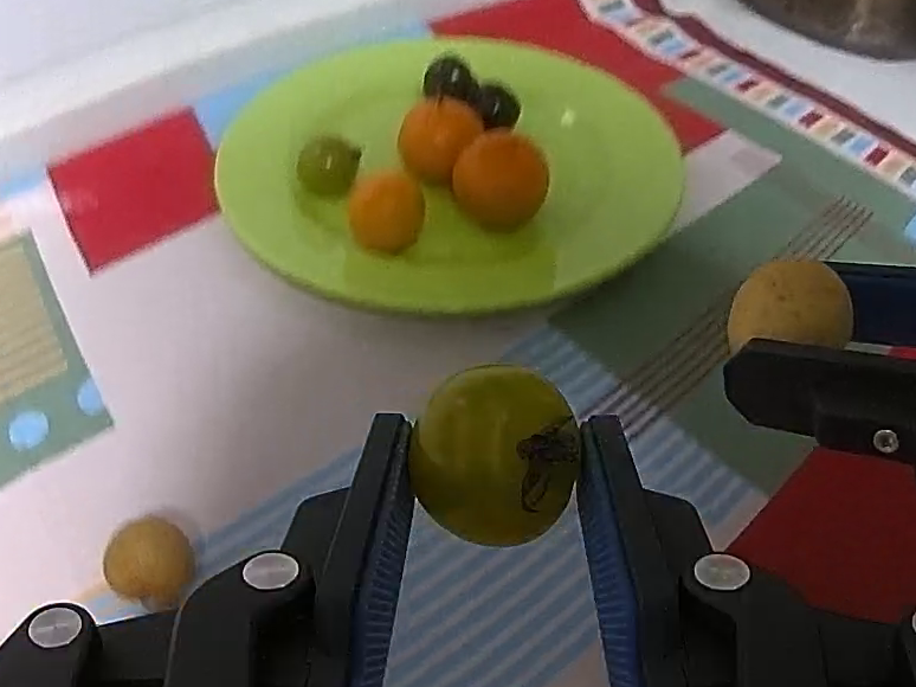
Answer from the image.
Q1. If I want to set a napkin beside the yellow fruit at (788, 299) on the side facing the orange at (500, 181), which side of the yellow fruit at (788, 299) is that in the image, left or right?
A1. left

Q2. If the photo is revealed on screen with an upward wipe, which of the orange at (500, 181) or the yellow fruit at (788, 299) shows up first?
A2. the yellow fruit

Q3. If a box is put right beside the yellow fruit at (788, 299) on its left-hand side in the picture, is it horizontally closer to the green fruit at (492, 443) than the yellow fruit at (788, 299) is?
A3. yes

